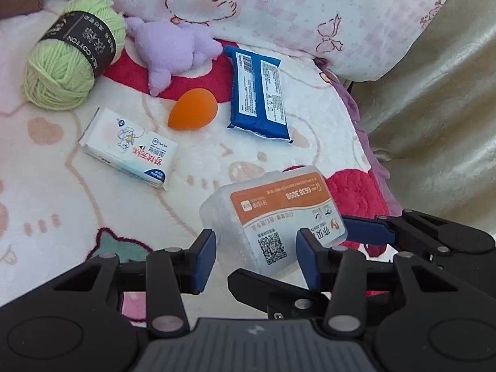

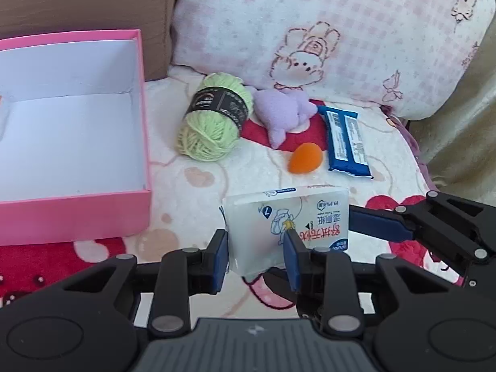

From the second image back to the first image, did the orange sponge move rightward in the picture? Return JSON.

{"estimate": "no"}

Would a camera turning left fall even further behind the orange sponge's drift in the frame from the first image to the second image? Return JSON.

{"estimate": "yes"}

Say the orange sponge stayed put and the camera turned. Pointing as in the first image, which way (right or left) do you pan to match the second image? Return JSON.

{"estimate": "left"}

